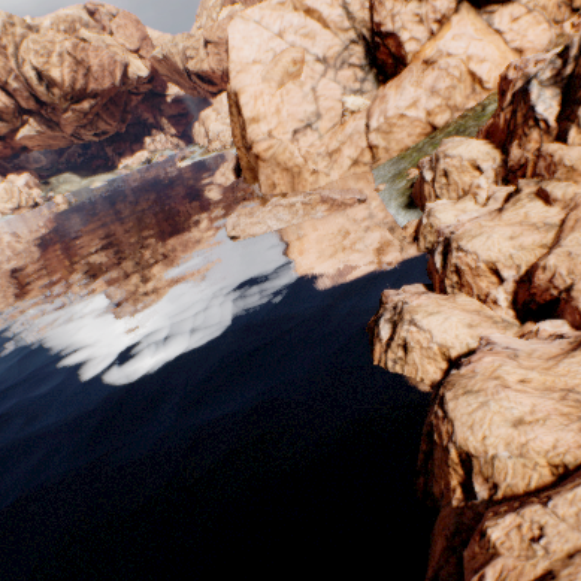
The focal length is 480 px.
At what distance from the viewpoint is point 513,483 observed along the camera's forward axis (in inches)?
385

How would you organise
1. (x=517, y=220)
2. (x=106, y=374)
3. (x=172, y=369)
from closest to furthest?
1. (x=517, y=220)
2. (x=172, y=369)
3. (x=106, y=374)

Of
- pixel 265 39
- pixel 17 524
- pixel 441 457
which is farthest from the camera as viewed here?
pixel 265 39

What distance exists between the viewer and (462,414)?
11.7 meters

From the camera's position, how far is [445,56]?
51621 mm

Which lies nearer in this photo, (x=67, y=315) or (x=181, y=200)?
(x=67, y=315)

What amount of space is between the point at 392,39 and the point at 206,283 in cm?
3805

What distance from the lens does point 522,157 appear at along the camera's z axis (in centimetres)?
2701

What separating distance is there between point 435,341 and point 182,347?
15547mm

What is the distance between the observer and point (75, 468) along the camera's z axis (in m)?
20.7

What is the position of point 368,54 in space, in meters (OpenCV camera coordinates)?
(9.54, -28.78, 61.15)

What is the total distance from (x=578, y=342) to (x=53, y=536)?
19.3m

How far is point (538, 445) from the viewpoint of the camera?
1022 centimetres

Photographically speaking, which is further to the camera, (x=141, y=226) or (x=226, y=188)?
(x=226, y=188)

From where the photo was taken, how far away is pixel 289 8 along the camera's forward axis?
201 ft

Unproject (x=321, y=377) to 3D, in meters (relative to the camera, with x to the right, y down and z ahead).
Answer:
(1.41, 3.98, 21.37)

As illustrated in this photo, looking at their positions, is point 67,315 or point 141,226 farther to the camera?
point 141,226

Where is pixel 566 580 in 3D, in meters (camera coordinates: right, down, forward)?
(4.00, 4.21, 6.63)

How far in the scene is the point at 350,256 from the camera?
33.2m

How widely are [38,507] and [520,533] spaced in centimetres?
1890

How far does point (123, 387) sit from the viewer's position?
85.5 feet

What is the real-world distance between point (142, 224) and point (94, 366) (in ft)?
128

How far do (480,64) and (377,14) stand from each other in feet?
47.3
